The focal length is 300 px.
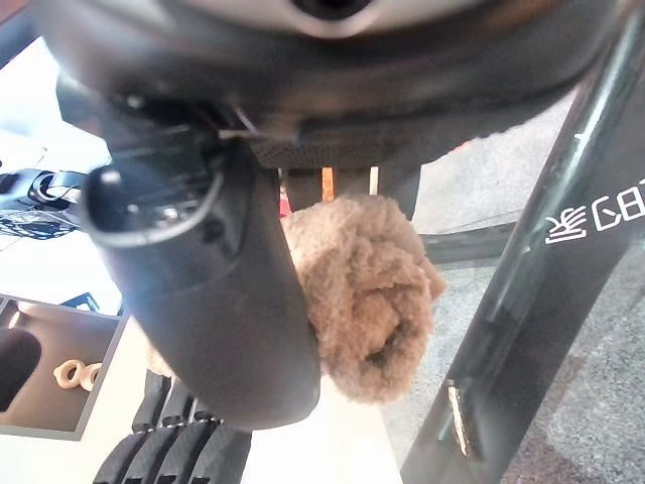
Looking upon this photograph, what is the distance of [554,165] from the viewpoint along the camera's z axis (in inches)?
8.67

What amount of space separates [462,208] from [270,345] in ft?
2.351

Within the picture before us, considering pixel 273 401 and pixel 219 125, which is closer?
pixel 219 125

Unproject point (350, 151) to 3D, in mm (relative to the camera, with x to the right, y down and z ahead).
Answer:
(6, -21, 63)

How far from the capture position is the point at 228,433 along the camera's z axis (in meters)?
0.163

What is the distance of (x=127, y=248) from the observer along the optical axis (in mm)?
50

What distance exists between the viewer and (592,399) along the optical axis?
438 millimetres

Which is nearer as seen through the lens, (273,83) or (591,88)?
(273,83)

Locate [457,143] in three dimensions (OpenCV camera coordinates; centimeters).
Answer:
(2.7, -2.2, 6.1)

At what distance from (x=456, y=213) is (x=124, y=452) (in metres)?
0.713

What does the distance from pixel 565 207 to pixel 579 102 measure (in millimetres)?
82

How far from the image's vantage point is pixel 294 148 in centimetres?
6.1

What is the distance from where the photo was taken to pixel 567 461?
17.53 inches

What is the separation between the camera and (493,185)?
631mm

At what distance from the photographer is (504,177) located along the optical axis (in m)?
0.612

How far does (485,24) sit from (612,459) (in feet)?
1.963

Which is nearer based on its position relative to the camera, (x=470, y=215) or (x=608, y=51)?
(x=608, y=51)

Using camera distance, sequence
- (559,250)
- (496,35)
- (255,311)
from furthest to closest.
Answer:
1. (559,250)
2. (255,311)
3. (496,35)

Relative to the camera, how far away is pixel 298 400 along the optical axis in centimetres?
7.9

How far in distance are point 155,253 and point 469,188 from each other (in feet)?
2.459

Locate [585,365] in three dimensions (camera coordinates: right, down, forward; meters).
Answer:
(0.400, 0.170, 0.456)

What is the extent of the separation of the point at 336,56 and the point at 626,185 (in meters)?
0.222

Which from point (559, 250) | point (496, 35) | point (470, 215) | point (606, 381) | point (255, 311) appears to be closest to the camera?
point (496, 35)
